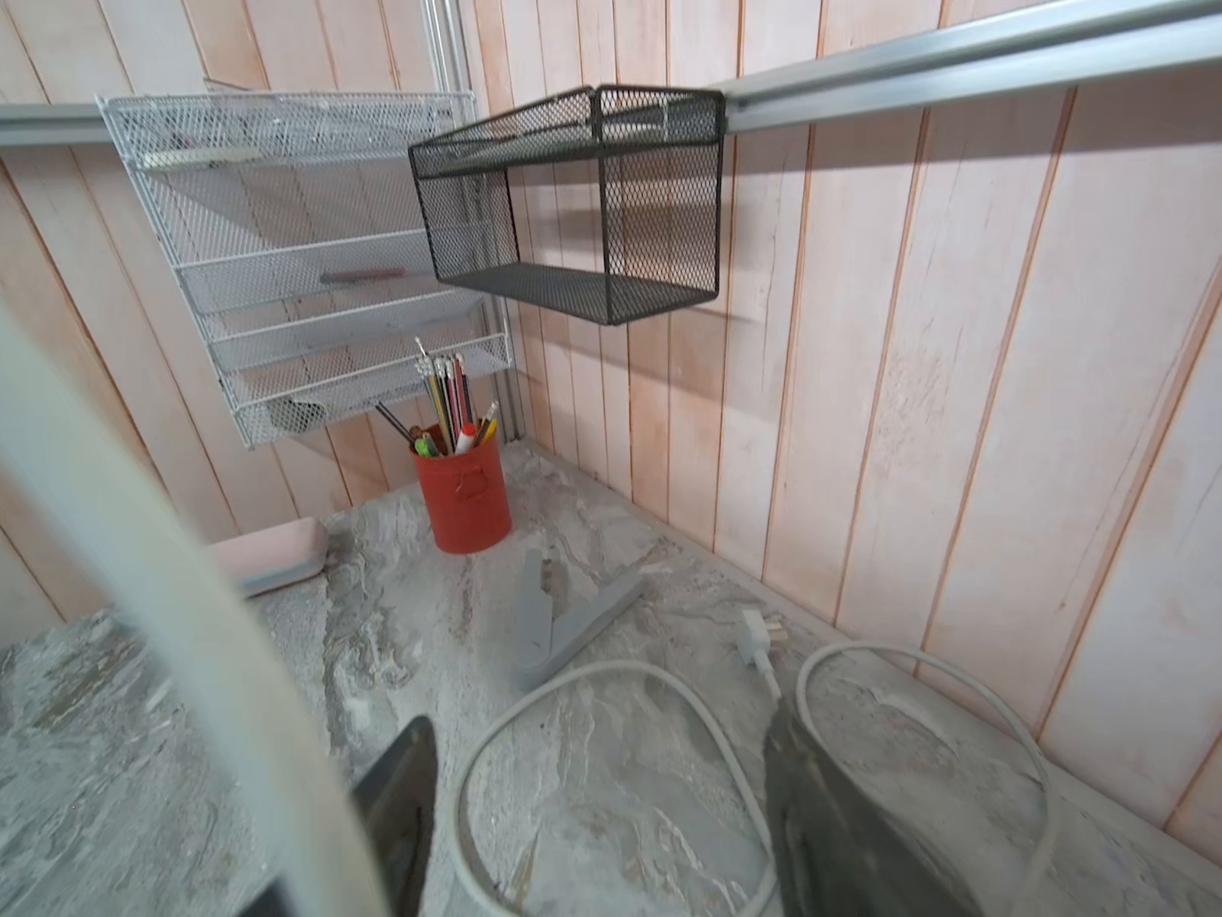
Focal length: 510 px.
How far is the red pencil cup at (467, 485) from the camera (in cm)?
53.5
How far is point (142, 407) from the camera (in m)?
0.581
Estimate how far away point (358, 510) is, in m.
0.677
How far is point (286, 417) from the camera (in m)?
0.573
